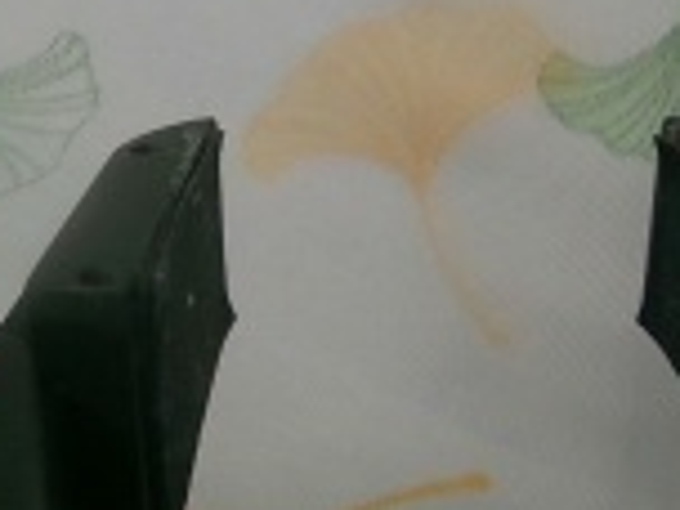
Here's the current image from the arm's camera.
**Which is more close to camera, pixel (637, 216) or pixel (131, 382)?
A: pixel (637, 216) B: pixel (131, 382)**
B: pixel (131, 382)

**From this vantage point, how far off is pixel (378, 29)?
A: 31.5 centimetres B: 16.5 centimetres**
B: 16.5 centimetres

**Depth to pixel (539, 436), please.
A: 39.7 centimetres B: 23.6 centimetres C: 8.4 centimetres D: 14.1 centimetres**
D: 14.1 centimetres

